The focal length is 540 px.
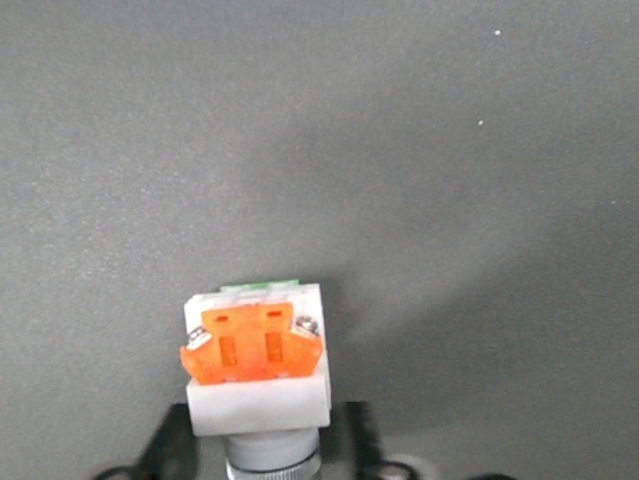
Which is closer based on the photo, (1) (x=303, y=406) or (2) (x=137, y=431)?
(1) (x=303, y=406)

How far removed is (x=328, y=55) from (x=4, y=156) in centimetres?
10.4

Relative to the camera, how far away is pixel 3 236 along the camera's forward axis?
167mm

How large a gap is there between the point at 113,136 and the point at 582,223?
144 mm

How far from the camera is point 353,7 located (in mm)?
158

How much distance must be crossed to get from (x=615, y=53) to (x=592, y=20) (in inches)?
0.47

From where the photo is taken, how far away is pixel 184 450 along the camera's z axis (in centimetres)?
14.7

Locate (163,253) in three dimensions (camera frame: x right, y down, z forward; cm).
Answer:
(-4.9, 0.4, 16.7)

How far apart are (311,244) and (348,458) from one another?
7.1cm

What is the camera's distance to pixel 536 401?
0.563 ft

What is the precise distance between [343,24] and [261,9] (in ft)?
0.080

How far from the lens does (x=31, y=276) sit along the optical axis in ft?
0.552

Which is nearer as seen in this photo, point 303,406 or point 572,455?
point 303,406

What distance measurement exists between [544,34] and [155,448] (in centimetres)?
15.6

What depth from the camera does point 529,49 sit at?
0.520 feet

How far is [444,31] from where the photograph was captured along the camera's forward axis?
0.519 ft

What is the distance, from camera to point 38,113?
0.162 metres

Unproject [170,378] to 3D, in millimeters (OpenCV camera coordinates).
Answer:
(-48, 45, 172)

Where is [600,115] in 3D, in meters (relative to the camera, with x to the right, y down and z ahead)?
(0.082, -0.037, 0.161)

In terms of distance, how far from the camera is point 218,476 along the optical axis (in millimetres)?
176
